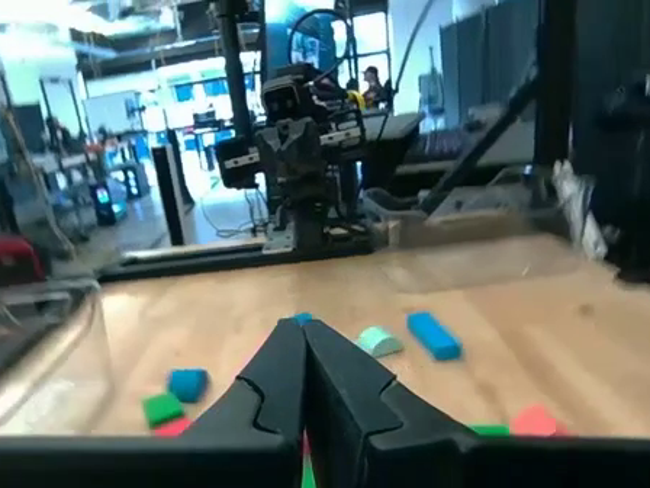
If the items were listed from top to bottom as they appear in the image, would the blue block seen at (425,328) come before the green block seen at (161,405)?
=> yes
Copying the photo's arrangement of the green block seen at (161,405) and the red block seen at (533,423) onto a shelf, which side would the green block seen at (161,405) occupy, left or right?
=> left
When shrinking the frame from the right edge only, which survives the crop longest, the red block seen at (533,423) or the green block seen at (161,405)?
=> the green block
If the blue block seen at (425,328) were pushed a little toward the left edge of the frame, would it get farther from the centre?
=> no
